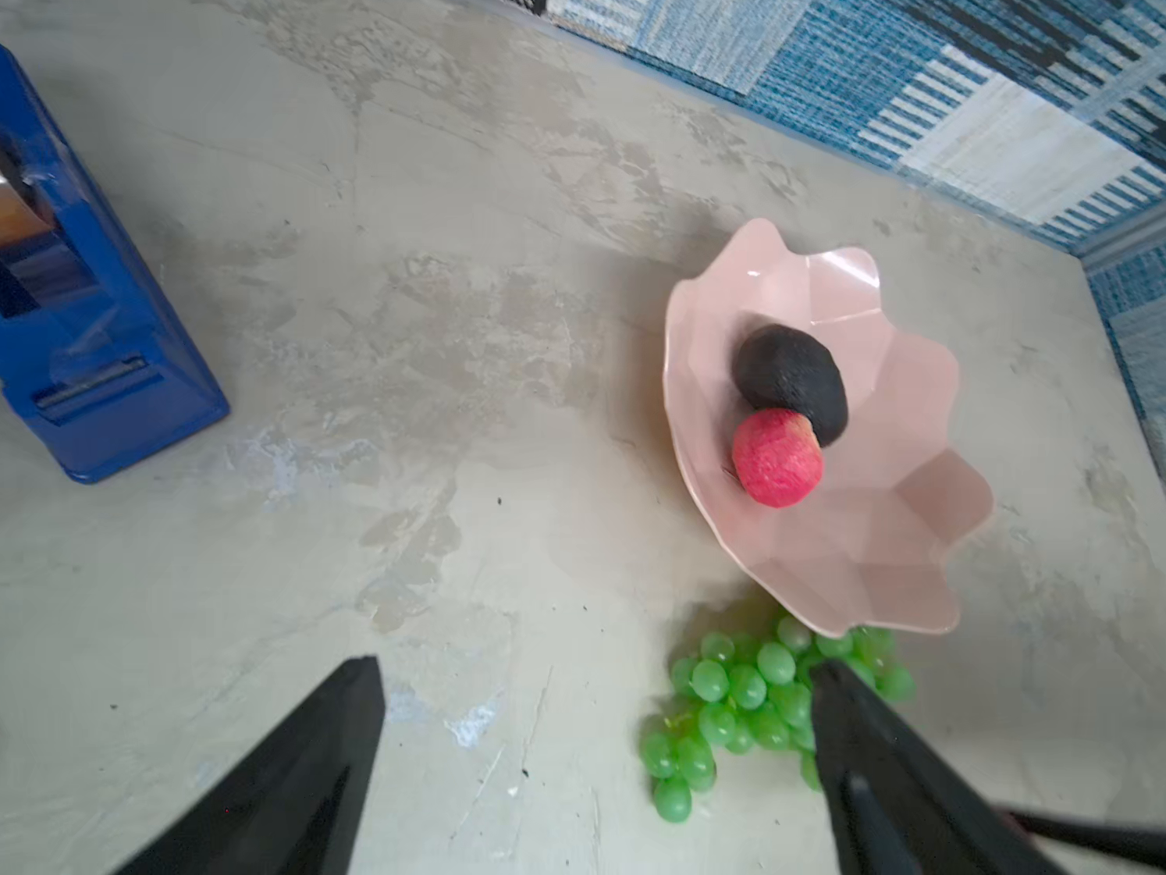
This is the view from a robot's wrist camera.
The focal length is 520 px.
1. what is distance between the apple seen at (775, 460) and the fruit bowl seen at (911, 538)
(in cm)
Going straight from the apple seen at (775, 460) to the fruit bowl seen at (911, 538) covers 12.7 cm.
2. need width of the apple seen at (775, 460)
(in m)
For the apple seen at (775, 460), the width is 0.050 m.
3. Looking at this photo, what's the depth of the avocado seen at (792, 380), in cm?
The camera is separated from the avocado seen at (792, 380) by 33.2 cm.
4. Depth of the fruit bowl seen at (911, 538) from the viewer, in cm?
From the lens, the fruit bowl seen at (911, 538) is about 35.1 cm away.
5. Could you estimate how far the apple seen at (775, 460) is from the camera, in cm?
The apple seen at (775, 460) lies at roughly 30.8 cm from the camera.
